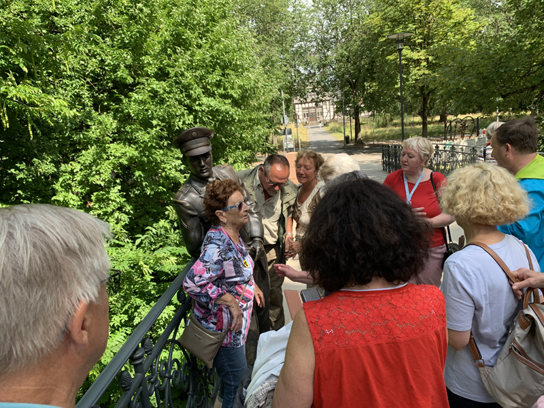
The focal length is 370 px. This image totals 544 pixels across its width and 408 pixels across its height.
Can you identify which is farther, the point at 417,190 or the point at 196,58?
the point at 196,58

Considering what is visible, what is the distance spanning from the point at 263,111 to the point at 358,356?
1096 centimetres

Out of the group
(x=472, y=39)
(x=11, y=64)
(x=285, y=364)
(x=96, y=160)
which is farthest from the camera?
(x=472, y=39)

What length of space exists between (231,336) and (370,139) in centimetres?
4096

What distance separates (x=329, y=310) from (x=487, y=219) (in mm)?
1026

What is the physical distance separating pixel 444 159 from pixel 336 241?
12335 millimetres

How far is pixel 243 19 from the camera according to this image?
17797 mm

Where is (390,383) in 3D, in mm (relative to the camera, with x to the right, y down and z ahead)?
(381, 577, 1188)

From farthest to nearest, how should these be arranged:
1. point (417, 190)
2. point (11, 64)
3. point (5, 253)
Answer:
point (11, 64)
point (417, 190)
point (5, 253)

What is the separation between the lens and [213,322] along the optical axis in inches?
90.2

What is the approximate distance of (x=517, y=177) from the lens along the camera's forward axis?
2.47 meters

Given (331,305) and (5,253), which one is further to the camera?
(331,305)

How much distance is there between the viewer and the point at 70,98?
6.42 metres

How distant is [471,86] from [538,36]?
1.68 metres

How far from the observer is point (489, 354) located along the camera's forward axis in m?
1.69

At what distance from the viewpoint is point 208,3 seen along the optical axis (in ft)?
27.3

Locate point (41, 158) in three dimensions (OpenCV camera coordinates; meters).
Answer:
(-4.07, -0.80, 6.52)

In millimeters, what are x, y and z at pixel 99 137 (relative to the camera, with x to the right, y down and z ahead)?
(-3144, -1209, 6750)

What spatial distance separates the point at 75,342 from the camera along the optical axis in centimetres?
83

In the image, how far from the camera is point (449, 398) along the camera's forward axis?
5.97ft

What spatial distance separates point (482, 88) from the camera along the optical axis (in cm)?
948

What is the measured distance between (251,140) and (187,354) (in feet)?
23.5

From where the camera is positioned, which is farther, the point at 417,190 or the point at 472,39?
the point at 472,39
